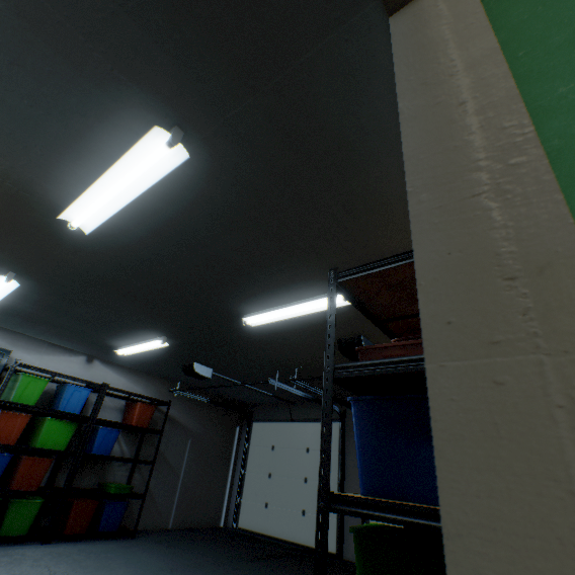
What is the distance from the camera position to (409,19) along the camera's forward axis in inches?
35.4

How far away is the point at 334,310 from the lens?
151 cm

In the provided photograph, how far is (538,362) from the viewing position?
373 millimetres

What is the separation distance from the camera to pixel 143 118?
1.55 meters

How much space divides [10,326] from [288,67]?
5.27m

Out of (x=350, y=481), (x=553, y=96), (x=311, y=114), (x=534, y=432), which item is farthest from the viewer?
(x=350, y=481)

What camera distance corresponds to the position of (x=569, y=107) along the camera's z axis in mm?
798

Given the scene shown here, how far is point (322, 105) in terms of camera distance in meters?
1.42

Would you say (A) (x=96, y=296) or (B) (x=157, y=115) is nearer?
(B) (x=157, y=115)

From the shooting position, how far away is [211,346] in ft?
14.3

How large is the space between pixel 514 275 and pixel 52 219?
276 centimetres

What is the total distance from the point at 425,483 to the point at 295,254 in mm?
1598

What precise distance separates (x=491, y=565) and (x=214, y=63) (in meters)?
1.62

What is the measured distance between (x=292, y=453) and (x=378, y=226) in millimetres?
5876

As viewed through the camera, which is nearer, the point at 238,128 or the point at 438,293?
the point at 438,293

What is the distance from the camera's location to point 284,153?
5.38 ft

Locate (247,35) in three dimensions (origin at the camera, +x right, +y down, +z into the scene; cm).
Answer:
(-15, -93, 122)

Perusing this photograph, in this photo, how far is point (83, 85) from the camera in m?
1.44

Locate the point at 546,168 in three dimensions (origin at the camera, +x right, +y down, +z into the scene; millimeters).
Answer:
(372, -171, 474)

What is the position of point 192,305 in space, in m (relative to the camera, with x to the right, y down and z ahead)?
(-0.97, 0.18, 3.29)

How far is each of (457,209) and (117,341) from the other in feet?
16.4

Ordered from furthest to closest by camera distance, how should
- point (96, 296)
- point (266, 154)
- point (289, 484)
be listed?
point (289, 484), point (96, 296), point (266, 154)
